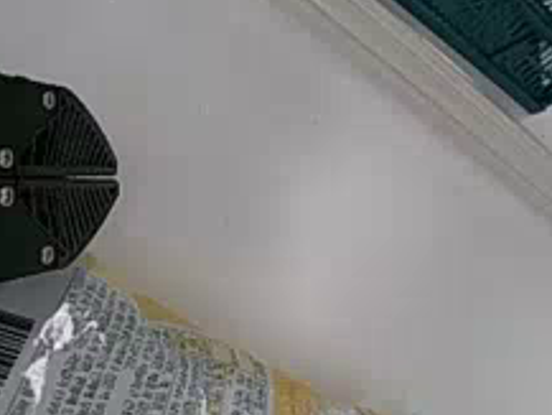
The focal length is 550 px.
Question: Next, the distance between the snack bag near x=161, y=393 and the surface at x=474, y=400. I need it in centimeters. Use a full sentence.
Answer: A string stretched from the snack bag near x=161, y=393 to the surface at x=474, y=400 would measure 25.3 cm.

Question: What's the depth to the snack bag near x=161, y=393? I need it in centimeters. Use a full sentence.
Answer: The snack bag near x=161, y=393 has a depth from the camera of 17.8 cm.

Question: Give the depth of the surface at x=166, y=179 relative to the camera. I need it in centimeters. Use a full sentence.
Answer: The photo places the surface at x=166, y=179 at a depth of 26.7 cm.

Question: What depth does the camera see the surface at x=217, y=398 at? I need it in centimeters. Use a full sentence.
Answer: The surface at x=217, y=398 sits 18.5 cm from the camera.

Question: Between the surface at x=169, y=403 and the surface at x=403, y=385, how far is it? I need it in centimeters. Use a full sentence.
Answer: A string stretched from the surface at x=403, y=385 to the surface at x=169, y=403 would measure 18.7 cm.

Question: I'm wondering how far the surface at x=420, y=72 is from the surface at x=217, y=398. I need it in centimeters. Use a full sentence.
Answer: From the surface at x=217, y=398 to the surface at x=420, y=72 it is 28.5 cm.

Question: Who's closer to the camera, the surface at x=169, y=403 or the surface at x=420, y=72? Use a full sentence.
Answer: Looking at the surface at x=169, y=403 and the surface at x=420, y=72, what sits nearer the lens is the surface at x=169, y=403.

